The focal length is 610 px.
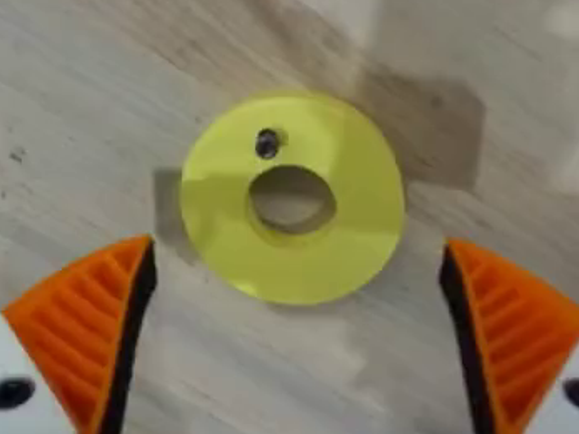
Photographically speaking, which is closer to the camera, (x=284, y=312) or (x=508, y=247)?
(x=508, y=247)

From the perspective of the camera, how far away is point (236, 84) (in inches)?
9.47

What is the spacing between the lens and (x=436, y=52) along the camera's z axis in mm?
228

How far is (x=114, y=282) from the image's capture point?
185 mm

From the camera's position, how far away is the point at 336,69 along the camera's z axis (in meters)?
0.235

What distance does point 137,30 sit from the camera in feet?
0.776

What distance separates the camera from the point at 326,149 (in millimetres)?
231

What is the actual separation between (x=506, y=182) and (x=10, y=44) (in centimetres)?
20.6

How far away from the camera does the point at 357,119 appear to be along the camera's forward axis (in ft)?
0.750

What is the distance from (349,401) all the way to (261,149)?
14.4 cm

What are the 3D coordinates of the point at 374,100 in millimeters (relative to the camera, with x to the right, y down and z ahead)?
(33, -45, 238)

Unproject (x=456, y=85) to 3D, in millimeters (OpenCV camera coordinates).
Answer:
(63, -50, 232)

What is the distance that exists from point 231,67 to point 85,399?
13.9cm

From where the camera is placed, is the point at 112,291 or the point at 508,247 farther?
the point at 508,247

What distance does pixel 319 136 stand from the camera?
22.9 cm

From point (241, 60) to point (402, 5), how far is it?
0.208 ft

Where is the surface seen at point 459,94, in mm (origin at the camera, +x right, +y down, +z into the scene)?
(65, -47, 233)

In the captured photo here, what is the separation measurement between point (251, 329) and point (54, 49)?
14.8 centimetres

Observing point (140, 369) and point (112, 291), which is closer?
point (112, 291)

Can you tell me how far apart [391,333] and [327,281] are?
0.048 m

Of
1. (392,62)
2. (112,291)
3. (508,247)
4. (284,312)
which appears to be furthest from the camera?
(284,312)

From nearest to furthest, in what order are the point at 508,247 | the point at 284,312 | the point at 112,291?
the point at 112,291 < the point at 508,247 < the point at 284,312

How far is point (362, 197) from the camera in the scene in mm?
237
